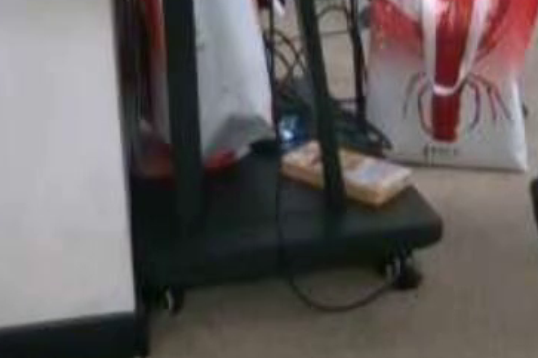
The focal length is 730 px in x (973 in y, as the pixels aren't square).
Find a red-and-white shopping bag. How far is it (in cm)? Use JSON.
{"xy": [452, 2], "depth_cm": 126.6}
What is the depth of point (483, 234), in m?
1.129
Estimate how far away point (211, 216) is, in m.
1.055
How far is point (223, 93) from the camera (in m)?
1.074
